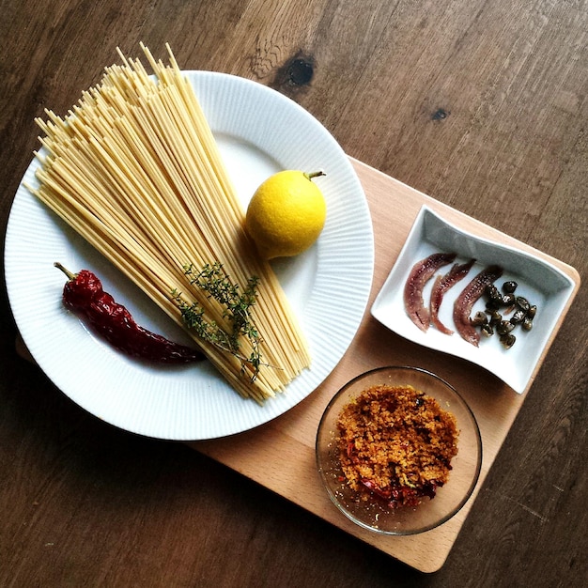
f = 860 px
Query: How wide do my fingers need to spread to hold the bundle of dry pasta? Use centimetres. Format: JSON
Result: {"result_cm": 10.5}
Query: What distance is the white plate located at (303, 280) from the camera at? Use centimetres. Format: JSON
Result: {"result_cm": 63.0}
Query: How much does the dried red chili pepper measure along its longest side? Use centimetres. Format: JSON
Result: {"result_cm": 12.2}
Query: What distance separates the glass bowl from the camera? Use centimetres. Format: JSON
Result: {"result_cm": 61.7}
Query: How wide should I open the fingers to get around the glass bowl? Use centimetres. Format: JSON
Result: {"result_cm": 11.9}
